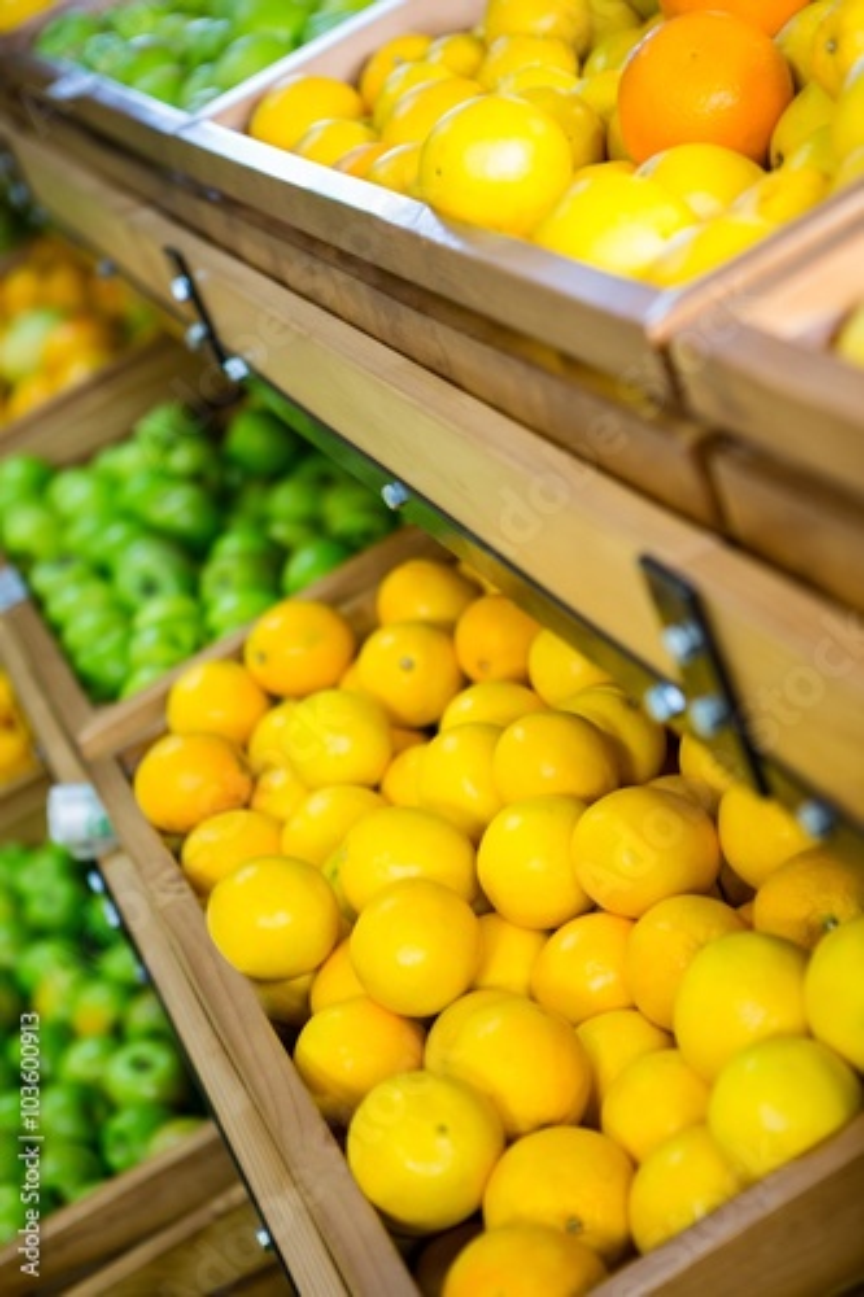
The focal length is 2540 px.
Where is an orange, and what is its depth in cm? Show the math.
Position in the image: (704, 86)
Opposite edges: (618, 102), (790, 73)
Span in pixels = sqrt((790 - 618)**2 + (102 - 73)**2) = 174 px
Physical span ~ 7.8 cm
Depth = focal length * physical span / span in pixels = 2540 * 7.8 / 174 = 113.9 cm
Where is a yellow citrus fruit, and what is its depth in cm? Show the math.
Position in the image: (512, 1059)
Opposite edges: (442, 1015), (585, 1103)
Span in pixels = sqrt((585 - 442)**2 + (1103 - 1015)**2) = 168 px
Physical span ~ 7.8 cm
Depth = focal length * physical span / span in pixels = 2540 * 7.8 / 168 = 117.9 cm
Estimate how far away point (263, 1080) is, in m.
1.28
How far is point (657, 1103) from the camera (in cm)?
115.0
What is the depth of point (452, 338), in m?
1.13
